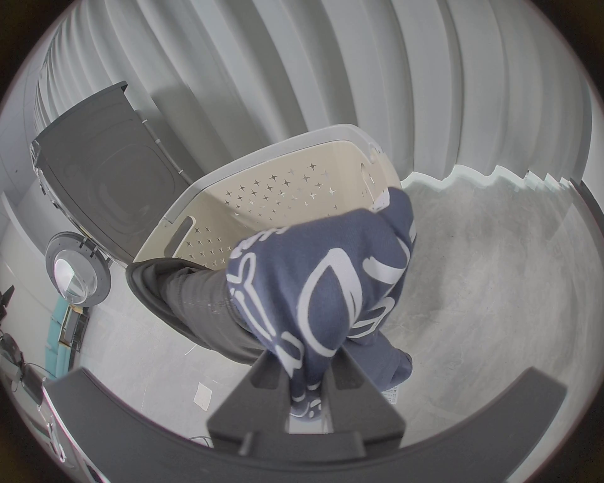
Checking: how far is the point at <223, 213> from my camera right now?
381 millimetres.
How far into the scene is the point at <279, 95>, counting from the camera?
426 millimetres.
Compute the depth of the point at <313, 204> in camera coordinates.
342 millimetres.
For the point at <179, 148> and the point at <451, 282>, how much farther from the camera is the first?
225 millimetres.
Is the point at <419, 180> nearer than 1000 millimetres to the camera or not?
Yes.
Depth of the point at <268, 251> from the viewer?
64 millimetres.
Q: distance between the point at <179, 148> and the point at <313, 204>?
678 millimetres.
